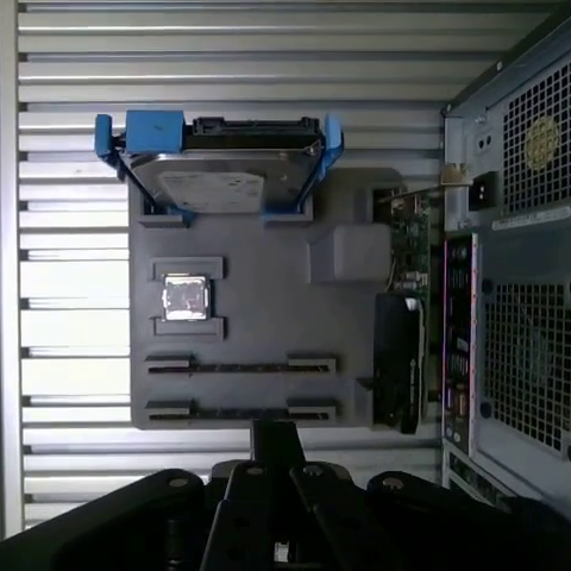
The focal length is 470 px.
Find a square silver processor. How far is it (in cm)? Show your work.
Position in the image: (186, 292)
Edges: (162, 297), (208, 297)
Size in the image = 208 - 162 = 46 px
Actual size ≈ 3.5 cm
Distance = focal length × actual size / size in the image = 470 × 3.5 / 46 = 35.8 cm
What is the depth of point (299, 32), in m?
0.375
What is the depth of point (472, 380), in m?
0.324
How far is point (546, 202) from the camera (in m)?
0.270
